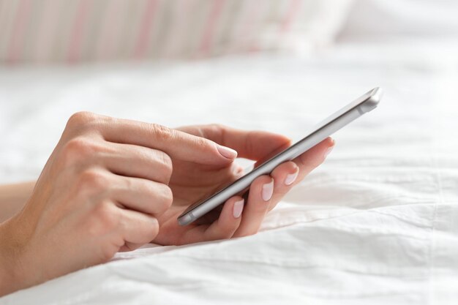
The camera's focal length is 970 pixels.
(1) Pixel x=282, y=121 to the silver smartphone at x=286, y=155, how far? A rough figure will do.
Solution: approximately 24 centimeters
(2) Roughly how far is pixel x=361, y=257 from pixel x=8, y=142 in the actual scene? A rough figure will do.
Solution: approximately 37 centimeters
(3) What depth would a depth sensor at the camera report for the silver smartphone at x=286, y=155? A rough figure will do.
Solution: approximately 56 centimeters
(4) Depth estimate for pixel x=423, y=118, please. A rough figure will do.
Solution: approximately 77 centimeters
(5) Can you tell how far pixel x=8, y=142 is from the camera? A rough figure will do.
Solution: approximately 79 centimeters
